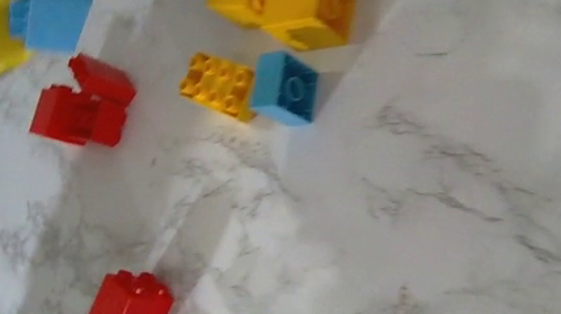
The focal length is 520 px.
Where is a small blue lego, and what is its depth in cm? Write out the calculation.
Location: (287, 87)
Edges: (280, 120), (292, 56)
Span in pixels = √((292 - 280)² + (120 - 56)²) = 65 px
True span ≈ 3.5 cm
Distance = focal length × true span / span in pixels = 520 × 3.5 / 65 = 28.0 cm
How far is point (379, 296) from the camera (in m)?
0.246
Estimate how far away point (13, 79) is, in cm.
53.0
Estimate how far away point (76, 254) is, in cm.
39.6
